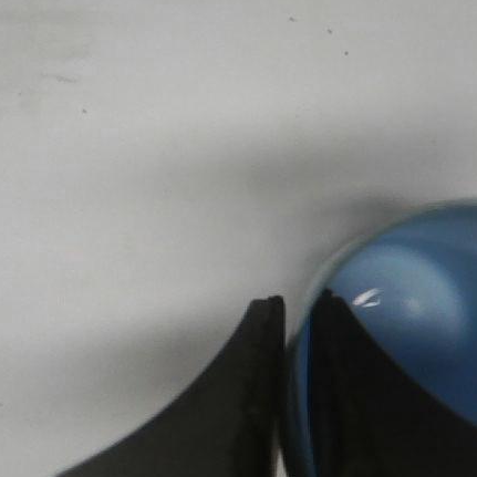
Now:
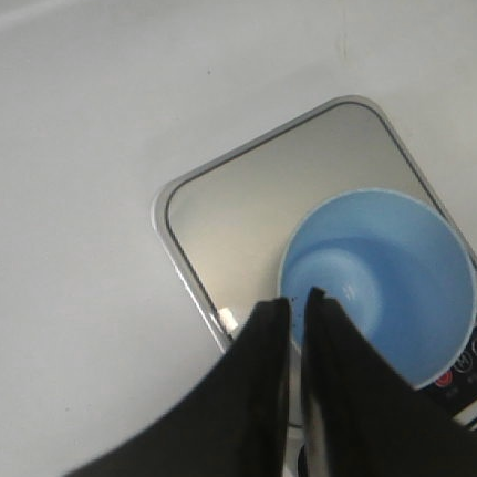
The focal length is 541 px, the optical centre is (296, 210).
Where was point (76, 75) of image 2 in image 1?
out of view
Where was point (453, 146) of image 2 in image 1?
out of view
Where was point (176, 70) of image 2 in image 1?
out of view
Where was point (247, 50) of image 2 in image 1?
out of view
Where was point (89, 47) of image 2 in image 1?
out of view
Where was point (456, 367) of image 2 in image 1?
out of view
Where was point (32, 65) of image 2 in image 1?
out of view
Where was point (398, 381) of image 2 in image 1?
on the gripper
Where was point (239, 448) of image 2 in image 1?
on the gripper
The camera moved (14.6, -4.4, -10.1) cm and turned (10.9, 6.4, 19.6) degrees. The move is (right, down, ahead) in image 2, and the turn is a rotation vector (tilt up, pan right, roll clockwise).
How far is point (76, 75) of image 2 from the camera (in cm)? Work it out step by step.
In image 1: out of view, so can't triangulate
Estimated depth ≈ 32.5 cm
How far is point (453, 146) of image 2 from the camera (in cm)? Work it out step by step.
In image 1: out of view, so can't triangulate
Estimated depth ≈ 35.1 cm
